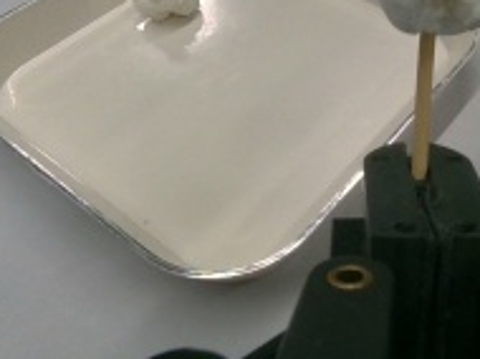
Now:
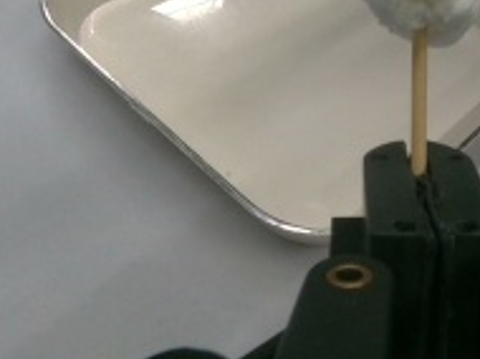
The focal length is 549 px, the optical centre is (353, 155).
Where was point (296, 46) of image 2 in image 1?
[218, 76]
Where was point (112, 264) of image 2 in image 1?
[28, 333]
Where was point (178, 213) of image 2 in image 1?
[95, 271]
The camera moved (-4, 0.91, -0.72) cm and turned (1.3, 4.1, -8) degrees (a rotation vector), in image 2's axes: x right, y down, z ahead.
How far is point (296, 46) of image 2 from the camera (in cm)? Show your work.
Same point in image 1: (218, 76)
Lens distortion: small
Corrected for the turn = (218, 76) rotated by (-1.3, -4.1, 8) degrees = (188, 66)
Disparity in x = 188 − 296 = -108 px
Pixels from centre = 188 − 353 = -165 px
Depth = (focal length × move right − pixels from centre × move ahead) ÷ disparity = (549 × (-4) − (-165) × (-0.72)) ÷ (-108) = (-2196 − 118.8) ÷ (-108) = -2314.8 ÷ (-108) = 21.4 cm
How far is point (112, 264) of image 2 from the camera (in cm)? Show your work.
Same point in image 1: (28, 333)
Lens distortion: small
Corrected for the turn = (28, 333) rotated by (-1.3, -4.1, 8) degrees = (-54, 303)
Disparity in x = -54 − 112 = -166 px
Pixels from centre = -54 − 353 = -407 px
Depth = (focal length × move right − pixels from centre × move ahead) ÷ disparity = (549 × (-4) − (-407) × (-0.72)) ÷ (-166) = (-2196 − 293.04) ÷ (-166) = -2489.04 ÷ (-166) = 15.0 cm
